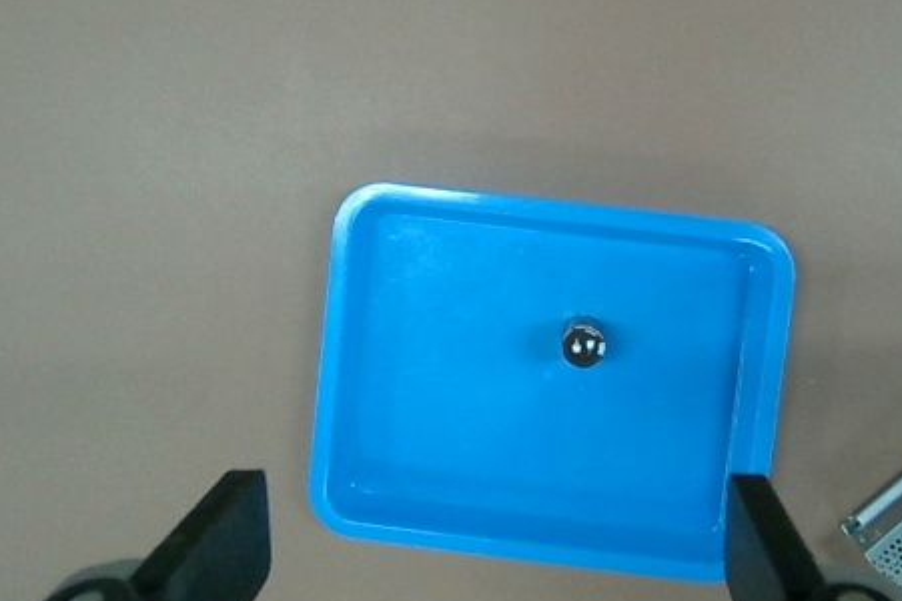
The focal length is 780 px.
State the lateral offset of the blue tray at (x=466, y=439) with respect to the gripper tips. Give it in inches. 2.0 in to the left.
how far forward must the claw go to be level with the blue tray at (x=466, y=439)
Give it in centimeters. 41.7 cm.
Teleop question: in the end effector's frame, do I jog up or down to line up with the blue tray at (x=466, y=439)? Down.
